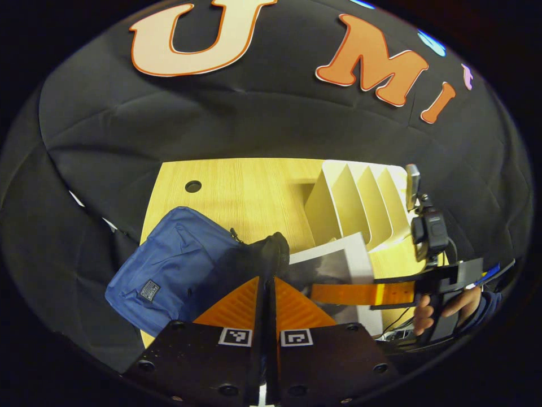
Q: Compute the depth of point [254, 202] in camera coordinates. Use a full sentence.
A: Point [254, 202] lies at roughly 58.5 centimetres from the camera.
Q: How far from point [277, 295] is point [284, 76]? Use a full sentence.
A: In the real scene, point [284, 76] and point [277, 295] are separated by 50.1 centimetres, point to point.
Q: Point [309, 212] is how far from point [254, 202]? Use a full sentence.
A: In the real scene, point [254, 202] and point [309, 212] are separated by 17.8 centimetres, point to point.
Q: How far off is point [329, 174] from whoever took this picture? Use a full sentence.
A: Looking through the camera, point [329, 174] is about 50.5 centimetres away.
